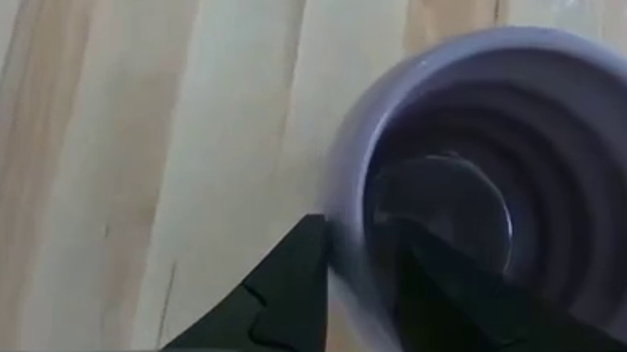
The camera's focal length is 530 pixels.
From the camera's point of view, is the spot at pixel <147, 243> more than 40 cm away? nope
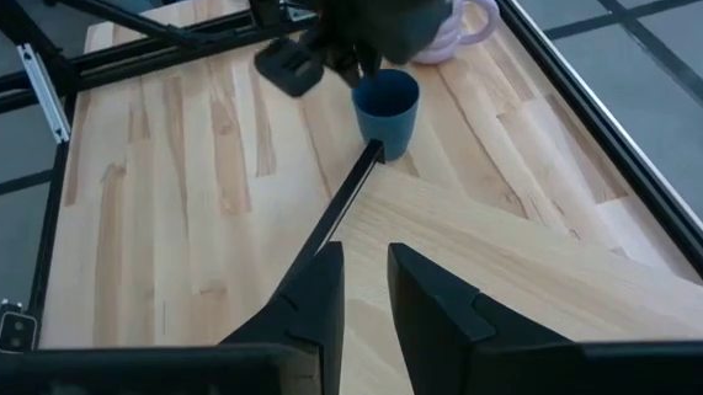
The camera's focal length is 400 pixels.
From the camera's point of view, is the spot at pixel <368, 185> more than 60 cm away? nope
